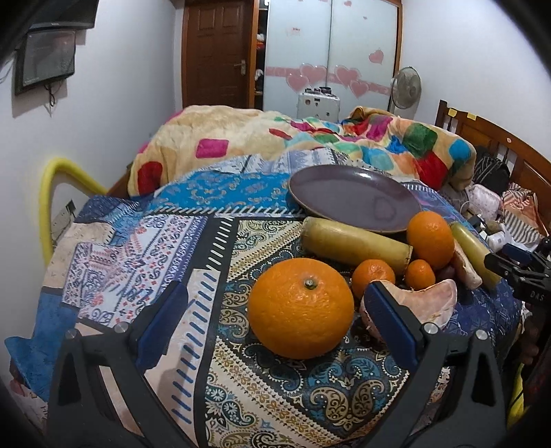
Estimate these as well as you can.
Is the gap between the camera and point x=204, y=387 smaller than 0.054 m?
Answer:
no
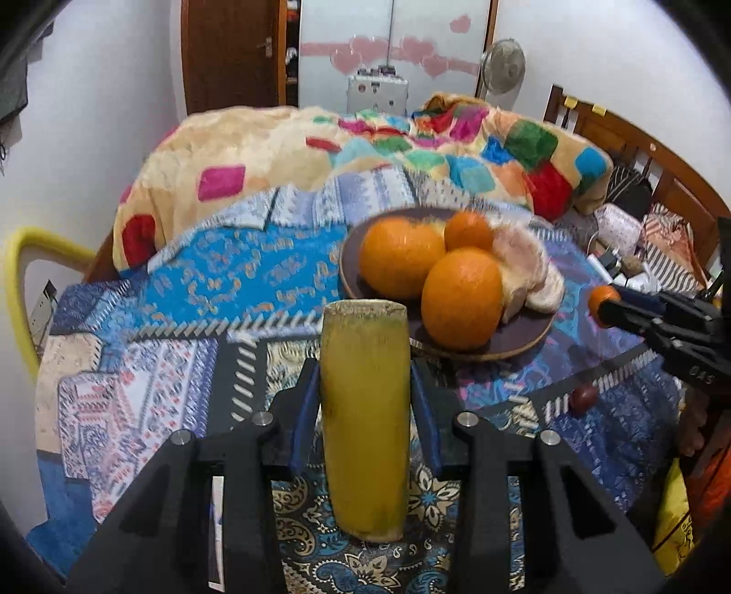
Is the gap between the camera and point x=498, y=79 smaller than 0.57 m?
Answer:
no
